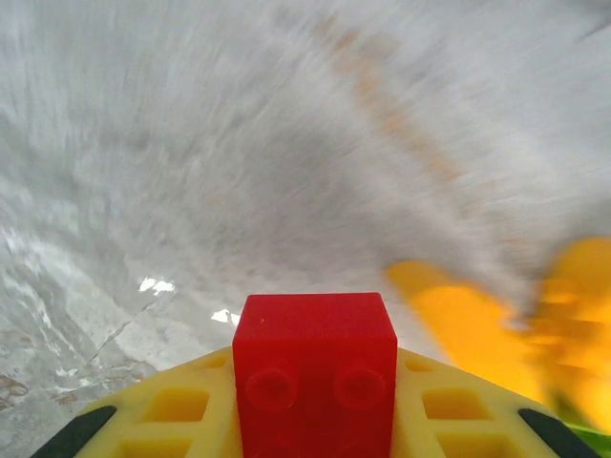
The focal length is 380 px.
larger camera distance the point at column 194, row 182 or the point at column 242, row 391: point at column 194, row 182
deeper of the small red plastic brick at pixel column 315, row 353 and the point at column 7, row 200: point at column 7, row 200
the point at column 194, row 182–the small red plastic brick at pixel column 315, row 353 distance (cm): 8.3
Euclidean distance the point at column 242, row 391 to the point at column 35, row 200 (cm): 10.8
